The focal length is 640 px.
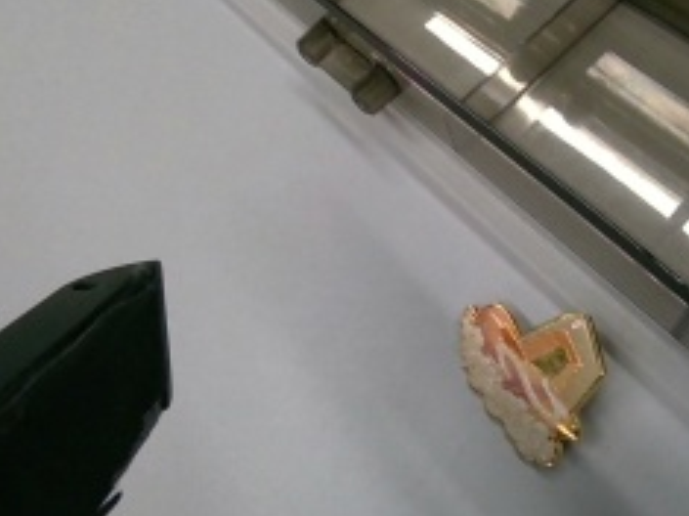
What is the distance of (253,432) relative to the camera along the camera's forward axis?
6.32 inches

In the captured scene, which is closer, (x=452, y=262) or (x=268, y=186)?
(x=452, y=262)

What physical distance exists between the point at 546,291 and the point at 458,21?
8.8 centimetres

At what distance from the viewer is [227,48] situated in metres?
0.21

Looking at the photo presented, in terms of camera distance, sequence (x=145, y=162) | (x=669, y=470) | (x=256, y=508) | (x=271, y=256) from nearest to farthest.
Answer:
(x=669, y=470) < (x=256, y=508) < (x=271, y=256) < (x=145, y=162)

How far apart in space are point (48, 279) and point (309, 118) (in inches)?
3.61

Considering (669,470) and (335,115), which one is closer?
(669,470)

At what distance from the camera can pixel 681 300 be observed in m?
0.11

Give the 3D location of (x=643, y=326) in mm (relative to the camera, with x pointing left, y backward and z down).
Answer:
(-68, -140, 16)

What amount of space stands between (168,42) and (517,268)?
0.14 metres

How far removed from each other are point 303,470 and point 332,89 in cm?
10.9

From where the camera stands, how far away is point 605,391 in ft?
0.45

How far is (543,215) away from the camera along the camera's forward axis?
5.76 inches

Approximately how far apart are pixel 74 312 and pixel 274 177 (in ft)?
0.38

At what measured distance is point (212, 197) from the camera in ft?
0.63

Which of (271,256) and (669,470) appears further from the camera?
(271,256)

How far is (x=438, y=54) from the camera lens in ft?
0.60

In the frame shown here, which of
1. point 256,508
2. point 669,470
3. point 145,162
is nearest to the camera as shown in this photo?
point 669,470

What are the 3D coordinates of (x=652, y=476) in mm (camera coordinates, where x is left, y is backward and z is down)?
(-64, -129, 46)

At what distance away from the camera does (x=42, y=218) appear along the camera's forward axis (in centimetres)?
20.9

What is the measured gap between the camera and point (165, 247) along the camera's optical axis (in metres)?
0.19

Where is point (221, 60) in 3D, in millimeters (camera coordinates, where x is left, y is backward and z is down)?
(40, -211, -65)

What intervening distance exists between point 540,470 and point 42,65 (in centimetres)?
21.5
